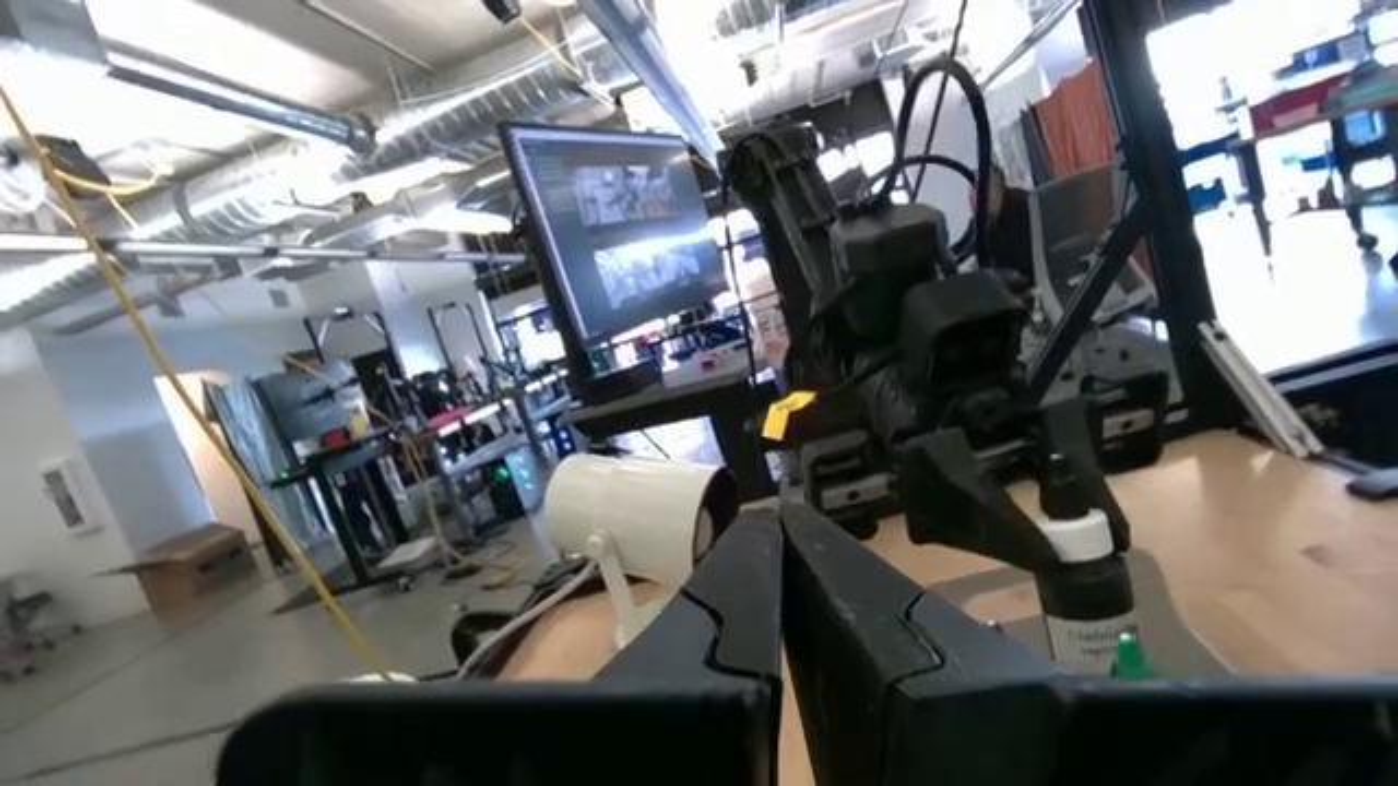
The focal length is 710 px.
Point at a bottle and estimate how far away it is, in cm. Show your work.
Position in the image: (1084, 586)
Opposite edges: (1036, 574), (1121, 555)
Size in pixels = √((1121 − 1036)² + (574 − 555)²) = 87 px
True size ≈ 3.2 cm
Distance = focal length × true size ÷ size in pixels = 710 × 3.2 ÷ 87 = 26.1 cm
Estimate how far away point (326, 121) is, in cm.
377.1
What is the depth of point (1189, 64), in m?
3.946
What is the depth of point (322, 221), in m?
5.163
